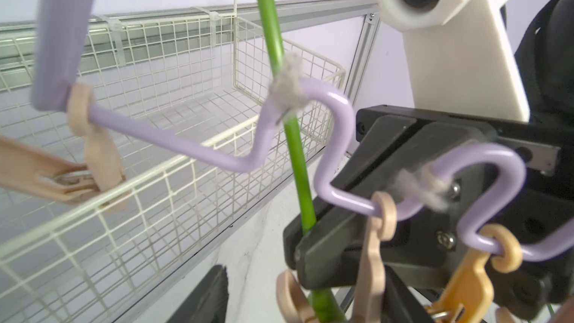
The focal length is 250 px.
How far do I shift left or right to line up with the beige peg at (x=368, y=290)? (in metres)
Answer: 0.020 m to the right.
